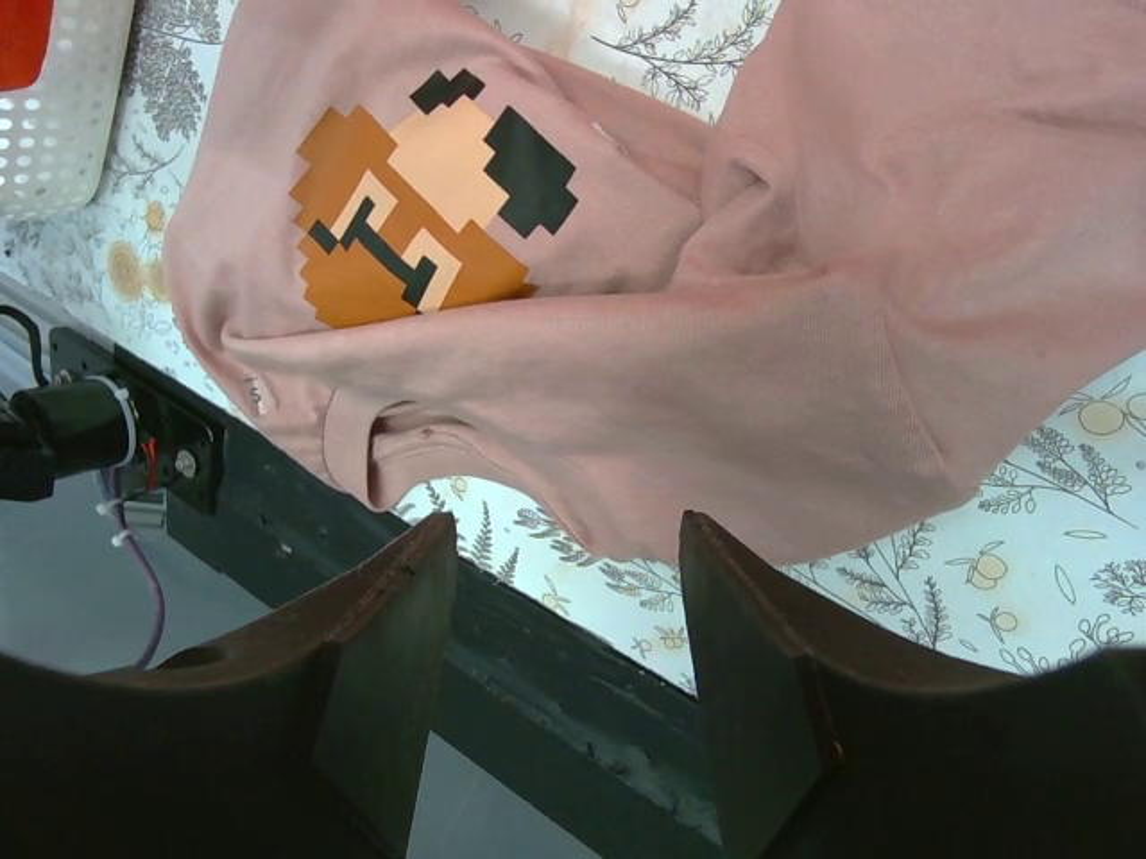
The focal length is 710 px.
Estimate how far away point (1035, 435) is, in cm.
22.4
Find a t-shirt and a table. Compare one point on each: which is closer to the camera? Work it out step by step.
T-shirt: at (752, 358), depth ~ 18.8 cm
Table: at (1057, 485), depth ~ 22.5 cm
Compare the depths: 18.8 < 22.5
Answer: t-shirt
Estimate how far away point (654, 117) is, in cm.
22.5
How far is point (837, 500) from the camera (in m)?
0.21
